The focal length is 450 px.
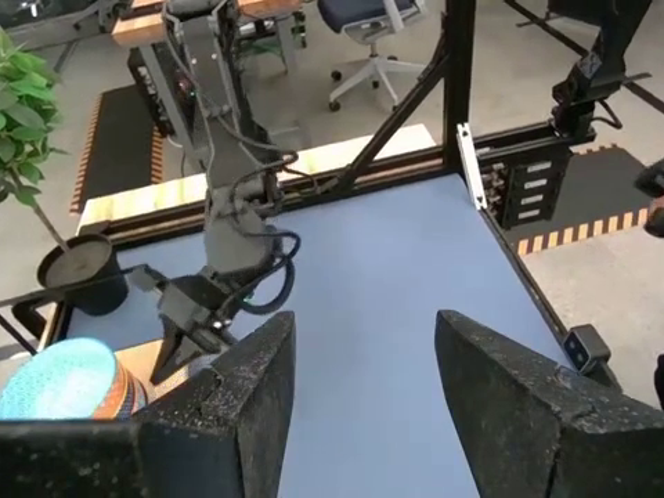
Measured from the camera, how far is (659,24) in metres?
3.187

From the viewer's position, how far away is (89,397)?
0.427 metres

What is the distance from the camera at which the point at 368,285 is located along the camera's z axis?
0.715 metres

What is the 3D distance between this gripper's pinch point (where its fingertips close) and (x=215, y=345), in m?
0.424

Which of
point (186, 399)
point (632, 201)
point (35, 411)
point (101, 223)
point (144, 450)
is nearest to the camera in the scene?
point (144, 450)

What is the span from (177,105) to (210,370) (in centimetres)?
230.3

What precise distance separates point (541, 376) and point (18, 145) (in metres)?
0.585

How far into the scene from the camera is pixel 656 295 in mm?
1592

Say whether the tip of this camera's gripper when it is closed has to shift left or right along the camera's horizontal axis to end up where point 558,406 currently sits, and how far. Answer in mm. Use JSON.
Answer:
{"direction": "right", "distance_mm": 23}

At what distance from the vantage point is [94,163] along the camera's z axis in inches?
105.36

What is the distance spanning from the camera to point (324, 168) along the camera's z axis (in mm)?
939

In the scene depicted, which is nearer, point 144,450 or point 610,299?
point 144,450

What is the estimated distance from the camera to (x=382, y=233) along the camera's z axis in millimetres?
792

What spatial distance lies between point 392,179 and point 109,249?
0.517 meters

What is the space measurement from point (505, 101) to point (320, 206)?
87.61 inches

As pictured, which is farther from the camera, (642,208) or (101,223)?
(642,208)

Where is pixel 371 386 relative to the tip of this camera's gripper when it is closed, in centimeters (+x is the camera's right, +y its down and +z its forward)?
(4.4, 16.4, 49.0)

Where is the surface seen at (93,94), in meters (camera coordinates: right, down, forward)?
(-1.827, -1.180, 3.378)

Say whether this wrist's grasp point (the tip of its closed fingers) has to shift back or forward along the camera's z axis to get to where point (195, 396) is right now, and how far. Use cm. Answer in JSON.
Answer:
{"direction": "back", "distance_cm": 4.5}

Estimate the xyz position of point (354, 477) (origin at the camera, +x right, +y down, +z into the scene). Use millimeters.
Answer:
(27, 272, 527)

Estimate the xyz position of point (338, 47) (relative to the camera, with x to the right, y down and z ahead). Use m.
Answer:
(0.047, -1.616, 3.600)

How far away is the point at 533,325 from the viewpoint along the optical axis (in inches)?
24.80

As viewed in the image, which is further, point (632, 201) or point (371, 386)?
point (632, 201)

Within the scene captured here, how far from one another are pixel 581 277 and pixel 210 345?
1.601 m

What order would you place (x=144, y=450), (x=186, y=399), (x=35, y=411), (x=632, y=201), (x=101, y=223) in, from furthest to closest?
(x=632, y=201) > (x=101, y=223) > (x=35, y=411) > (x=186, y=399) > (x=144, y=450)

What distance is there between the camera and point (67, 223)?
7.419 feet

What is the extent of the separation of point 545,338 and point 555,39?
326.2 centimetres
